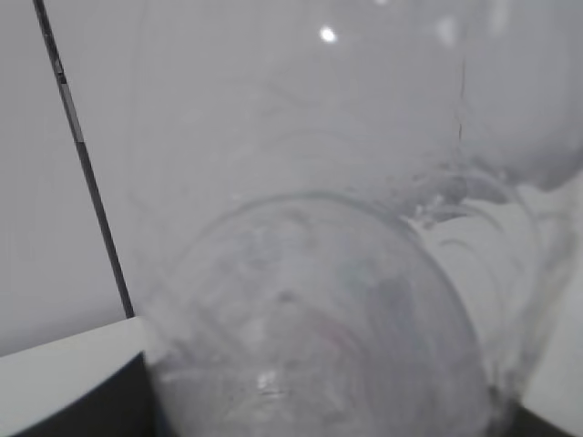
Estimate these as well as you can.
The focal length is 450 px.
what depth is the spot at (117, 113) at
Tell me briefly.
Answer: The depth of the spot at (117, 113) is 33.9 cm.
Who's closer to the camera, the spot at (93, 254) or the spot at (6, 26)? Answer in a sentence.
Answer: In the comparison between the spot at (93, 254) and the spot at (6, 26), the closer to the camera is the spot at (6, 26).
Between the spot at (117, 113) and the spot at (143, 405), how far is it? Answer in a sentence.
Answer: A straight line from the spot at (143, 405) to the spot at (117, 113) would be 30.5 cm long.
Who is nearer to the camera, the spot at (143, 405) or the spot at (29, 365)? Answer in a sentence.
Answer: In the depth comparison of the spot at (143, 405) and the spot at (29, 365), the closer one is the spot at (143, 405).
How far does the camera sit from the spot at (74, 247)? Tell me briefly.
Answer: The spot at (74, 247) sits 36.9 cm from the camera.
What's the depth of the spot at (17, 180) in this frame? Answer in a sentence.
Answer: The distance from the camera to the spot at (17, 180) is 33.0 cm.
